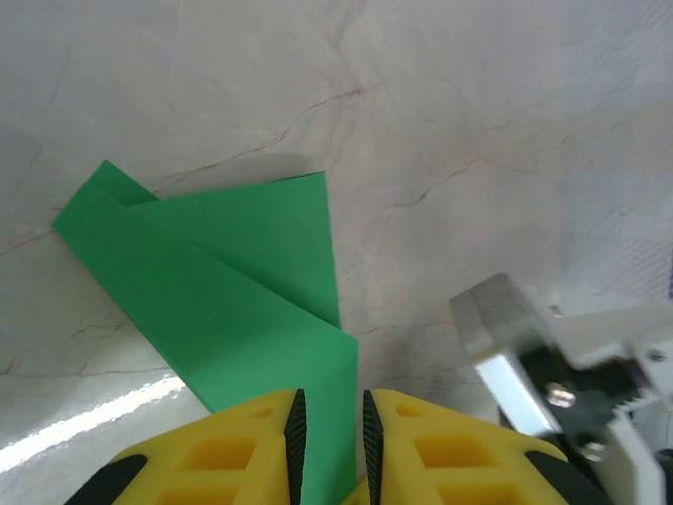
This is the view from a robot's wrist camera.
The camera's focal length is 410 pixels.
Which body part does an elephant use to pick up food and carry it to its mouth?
An elephant uses its trunk to pick up food and carry it to its mouth.
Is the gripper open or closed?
Slightly open
Compute the depth of the green paper located at 231,274 in camera coordinates.
Approx. 12.2 cm
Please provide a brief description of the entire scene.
A folded piece of green material lies on a pale, glossy surface with a marble-like pattern of reddish veins. Two yellow gripper fingers with black pads extend into view from the bottom edge. A blurred metallic and white mechanical part is visible on the right.
From the camera, how far is pixel 77,211?
Approx. 9.7 cm
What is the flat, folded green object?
A folded sheet of green paper
